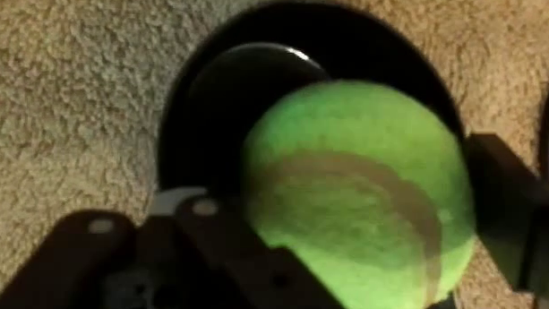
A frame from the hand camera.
> The surface at (370,273) to the surface at (73,124), how far? A rough figure will do. Reply in plain English.
That's roughly 10 centimeters.
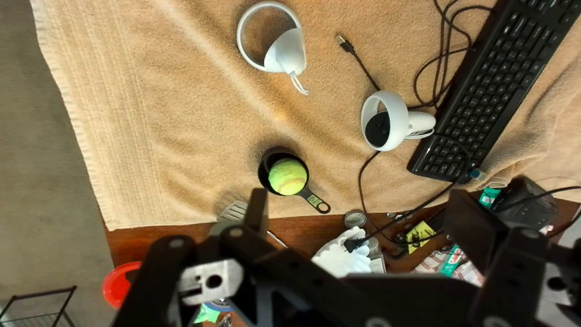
> The surface at (247,201) to the surface at (247,88), how far? A rough figure will do. Reply in plain English.
That's roughly 21 centimeters.
